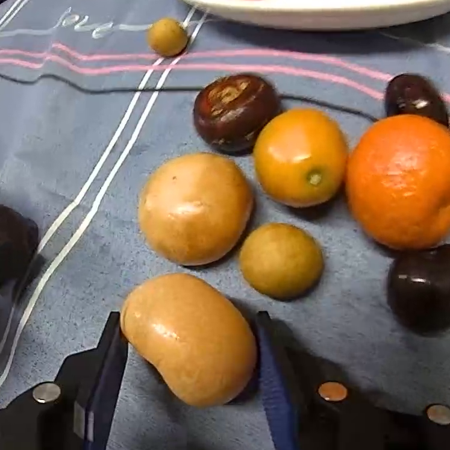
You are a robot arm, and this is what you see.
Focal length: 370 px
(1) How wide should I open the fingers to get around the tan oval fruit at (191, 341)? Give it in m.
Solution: Probably around 0.03 metres.
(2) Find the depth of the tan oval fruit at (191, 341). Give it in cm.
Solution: 10 centimetres from the camera.
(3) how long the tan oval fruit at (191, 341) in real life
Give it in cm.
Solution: Around 4 centimetres, longest side.
